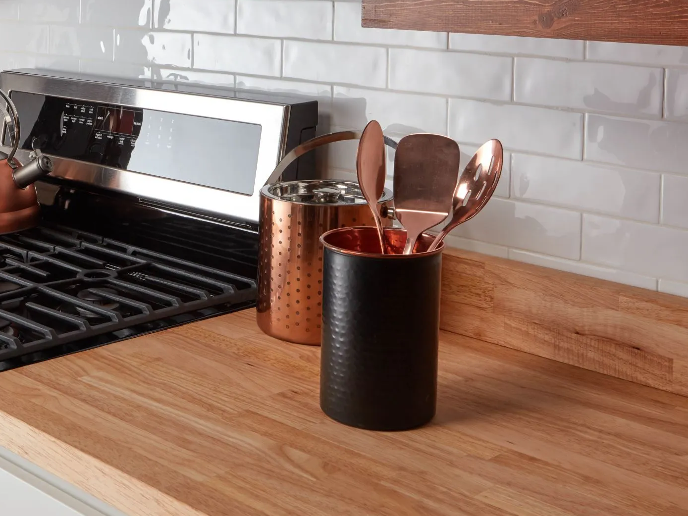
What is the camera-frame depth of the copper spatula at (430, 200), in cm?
144.1
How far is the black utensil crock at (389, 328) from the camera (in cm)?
120.6
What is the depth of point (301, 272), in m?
1.492
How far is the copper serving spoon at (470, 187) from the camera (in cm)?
132.7
